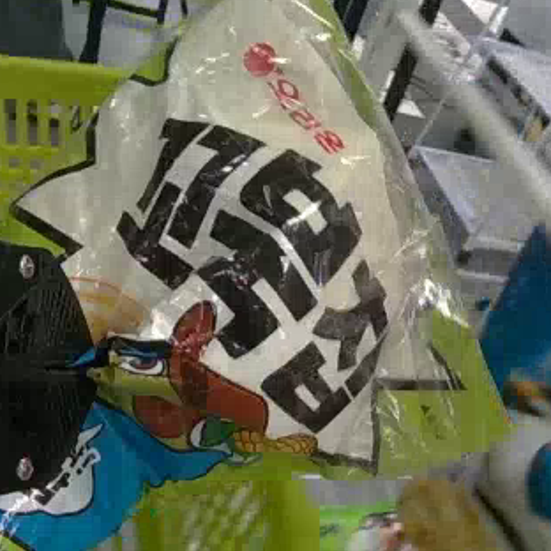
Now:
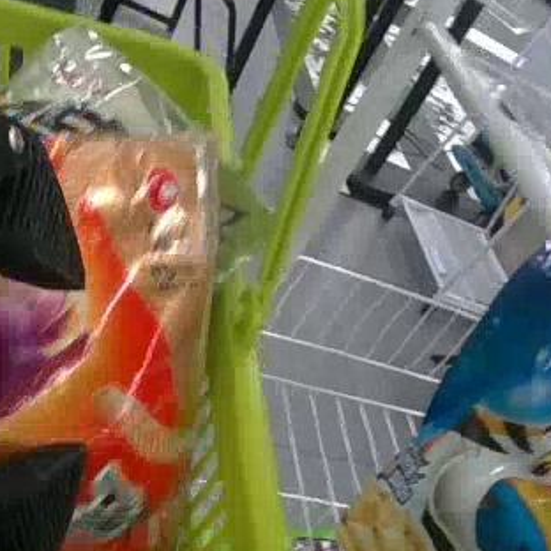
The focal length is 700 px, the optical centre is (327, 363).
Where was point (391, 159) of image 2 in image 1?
[402, 110]
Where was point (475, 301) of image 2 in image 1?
[508, 239]
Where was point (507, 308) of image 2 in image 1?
[528, 272]
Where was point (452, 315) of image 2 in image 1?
[489, 257]
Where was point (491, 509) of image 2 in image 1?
[538, 475]
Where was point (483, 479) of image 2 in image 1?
[527, 446]
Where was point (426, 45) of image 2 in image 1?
[401, 32]
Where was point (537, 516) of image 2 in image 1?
out of view
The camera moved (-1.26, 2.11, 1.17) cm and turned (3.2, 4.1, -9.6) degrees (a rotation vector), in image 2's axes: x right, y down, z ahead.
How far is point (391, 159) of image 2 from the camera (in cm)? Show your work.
Match in image 1: (402, 110)
Lens distortion: small
Corrected for the turn = (402, 110) rotated by (-3.2, -4.1, 9.6) degrees = (388, 166)
Parallax in y = 166 - 159 = 7 px, too small to triangulate
Depth by eye ≈ 294.5 cm
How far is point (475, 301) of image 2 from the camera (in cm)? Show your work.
Match in image 1: (508, 239)
Lens distortion: small
Corrected for the turn = (508, 239) rotated by (-3.2, -4.1, 9.6) degrees = (469, 307)
Parallax in x = 469 - 475 = -6 px, too small to triangulate
Depth by eye ≈ 226.1 cm
